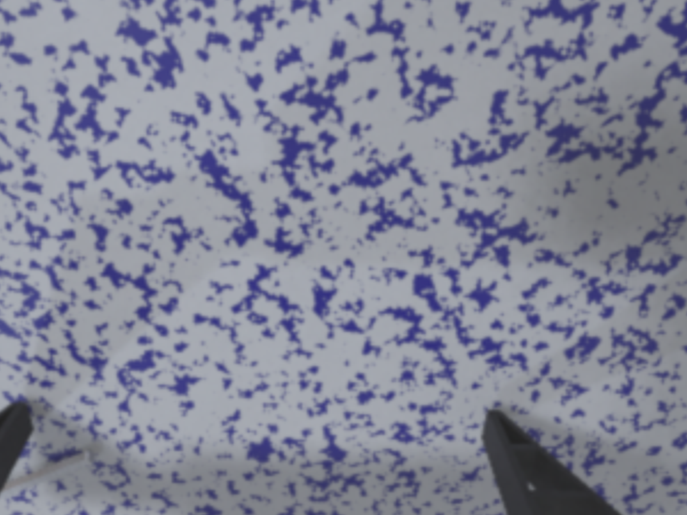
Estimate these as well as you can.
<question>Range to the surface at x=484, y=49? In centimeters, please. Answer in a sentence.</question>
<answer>In camera coordinates, the surface at x=484, y=49 has a depth of 10.4 cm.</answer>
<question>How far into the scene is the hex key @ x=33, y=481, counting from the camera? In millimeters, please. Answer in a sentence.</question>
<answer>From the viewpoint of this photo, the hex key @ x=33, y=481 is 134 mm away.</answer>
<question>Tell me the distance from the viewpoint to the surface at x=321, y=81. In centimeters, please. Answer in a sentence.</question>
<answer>The camera sees the surface at x=321, y=81 at a depth of 10.4 cm.</answer>
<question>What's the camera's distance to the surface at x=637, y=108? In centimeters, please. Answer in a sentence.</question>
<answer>The estimated depth of the surface at x=637, y=108 from the camera is 11.1 cm.</answer>
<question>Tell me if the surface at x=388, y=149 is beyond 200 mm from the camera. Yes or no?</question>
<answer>No.</answer>
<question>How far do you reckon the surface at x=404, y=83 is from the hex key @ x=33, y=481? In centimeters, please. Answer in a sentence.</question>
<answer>The 3D distance between the surface at x=404, y=83 and the hex key @ x=33, y=481 comes to 12.5 cm.</answer>
